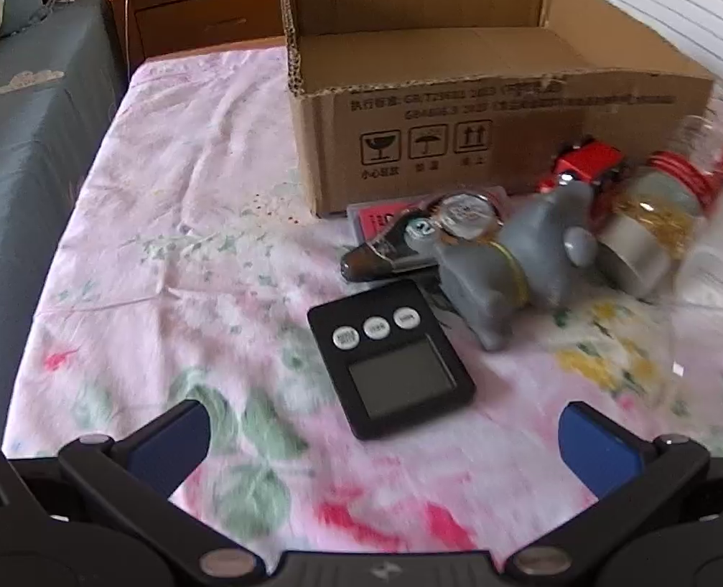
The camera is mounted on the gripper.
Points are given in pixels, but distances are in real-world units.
Find the distance between point <376, 90> and point <323, 459>.
~6.3 inches
Find the distance between point <678, 44> and point <393, 401>.
~25.7 inches
Find the distance between point <232, 99> and point <500, 505>.
~13.5 inches
Depth to point <376, 90>, please.
~9.1 inches
Determine whether point <678, 44> is positioned farther from the camera than point <323, 459>. (yes/no)
Yes
If I'm looking through this camera, how far away is point <393, 401>?
~8.1 inches
